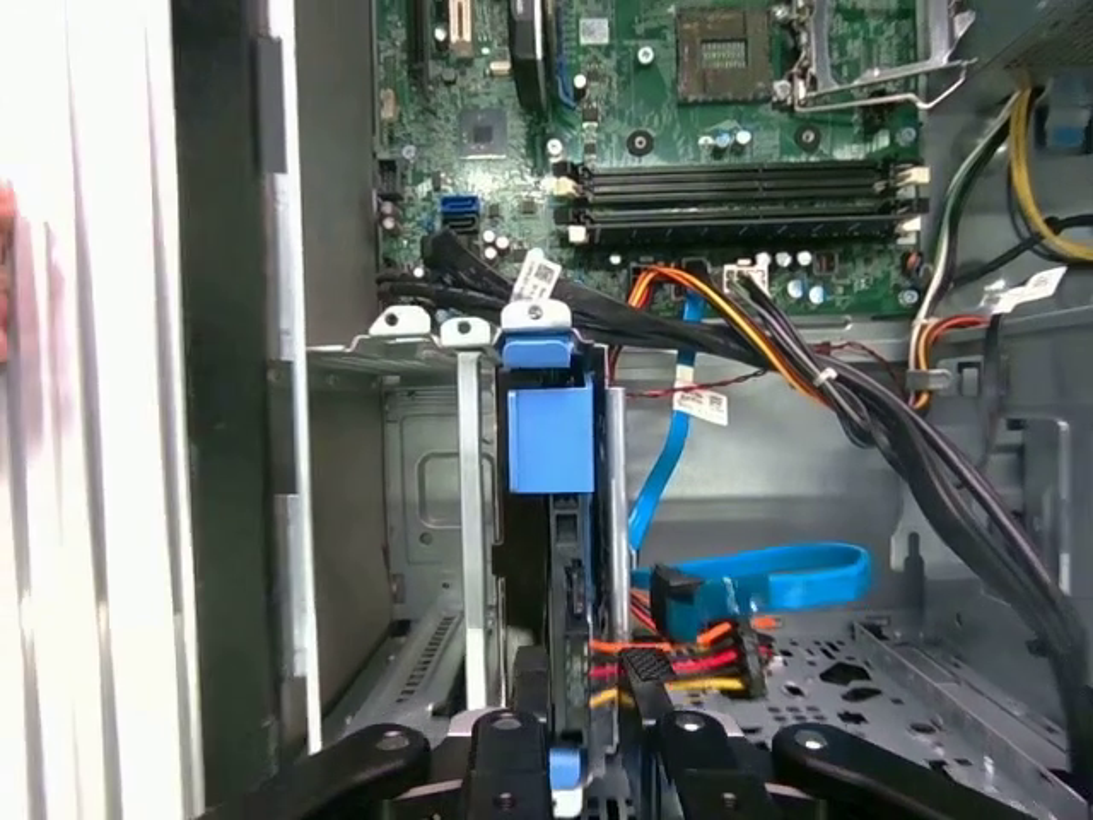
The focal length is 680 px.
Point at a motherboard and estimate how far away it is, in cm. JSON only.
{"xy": [612, 135], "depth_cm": 30.7}
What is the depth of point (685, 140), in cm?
30.6
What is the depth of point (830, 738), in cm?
11.0
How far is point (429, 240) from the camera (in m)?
0.271
